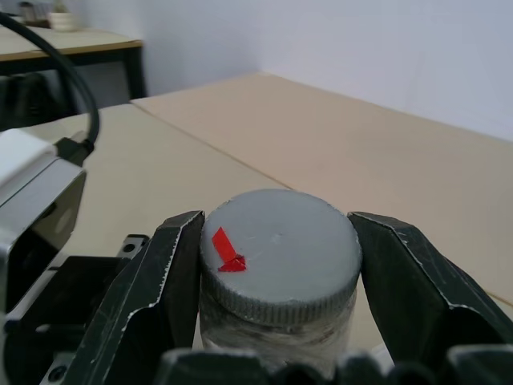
the lid near x=280, y=253 physical width ... 1.7in.
measured depth of the lid near x=280, y=253 ... 3.3in.
